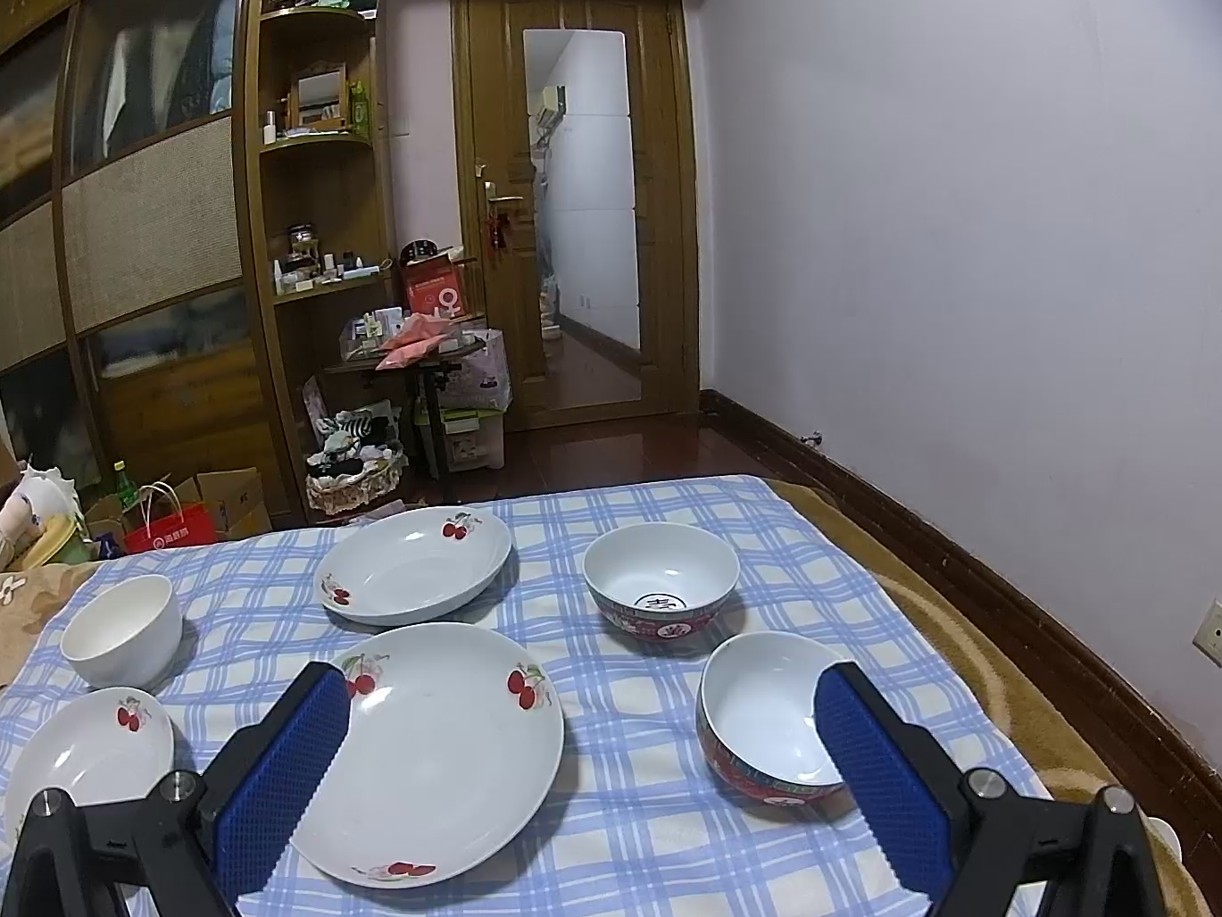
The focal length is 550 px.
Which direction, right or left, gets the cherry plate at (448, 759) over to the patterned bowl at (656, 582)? Right.
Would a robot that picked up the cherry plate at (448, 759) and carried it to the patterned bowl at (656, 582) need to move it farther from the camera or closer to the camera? Farther.
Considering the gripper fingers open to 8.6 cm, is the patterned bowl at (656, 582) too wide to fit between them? Yes.
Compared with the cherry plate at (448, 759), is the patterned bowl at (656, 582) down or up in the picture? Up.
